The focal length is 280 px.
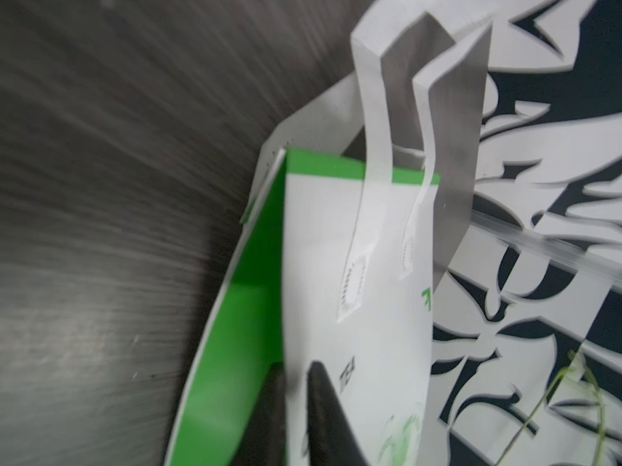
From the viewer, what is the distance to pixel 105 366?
0.095m

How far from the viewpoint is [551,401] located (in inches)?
26.96

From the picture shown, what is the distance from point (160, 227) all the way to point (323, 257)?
2.25 inches

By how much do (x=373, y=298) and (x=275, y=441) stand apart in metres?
0.094

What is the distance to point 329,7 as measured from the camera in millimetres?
105

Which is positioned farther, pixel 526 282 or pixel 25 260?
pixel 526 282

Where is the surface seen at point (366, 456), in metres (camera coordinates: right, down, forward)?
(0.031, 0.118, 0.169)

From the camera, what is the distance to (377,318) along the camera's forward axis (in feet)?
0.519

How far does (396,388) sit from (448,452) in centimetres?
72.4

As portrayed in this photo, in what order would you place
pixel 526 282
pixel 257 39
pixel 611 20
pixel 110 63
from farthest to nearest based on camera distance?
1. pixel 526 282
2. pixel 611 20
3. pixel 257 39
4. pixel 110 63

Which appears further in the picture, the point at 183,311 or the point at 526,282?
the point at 526,282

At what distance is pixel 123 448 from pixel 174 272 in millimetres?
79

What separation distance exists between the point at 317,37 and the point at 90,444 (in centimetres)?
16.7

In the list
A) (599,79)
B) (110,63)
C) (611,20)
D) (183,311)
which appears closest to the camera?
(110,63)

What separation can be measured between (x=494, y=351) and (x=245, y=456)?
33.82 inches

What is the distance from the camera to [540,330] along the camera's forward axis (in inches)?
28.49

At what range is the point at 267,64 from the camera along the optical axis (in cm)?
9.4

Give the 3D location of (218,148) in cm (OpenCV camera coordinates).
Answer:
(-3.2, -2.7, 9.3)

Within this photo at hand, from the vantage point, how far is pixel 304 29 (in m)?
0.100

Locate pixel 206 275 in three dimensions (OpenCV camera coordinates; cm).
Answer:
(-4.3, 1.6, 11.4)

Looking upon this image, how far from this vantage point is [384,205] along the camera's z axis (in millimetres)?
137

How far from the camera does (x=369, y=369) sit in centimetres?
15.8

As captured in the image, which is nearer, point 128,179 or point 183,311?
point 128,179
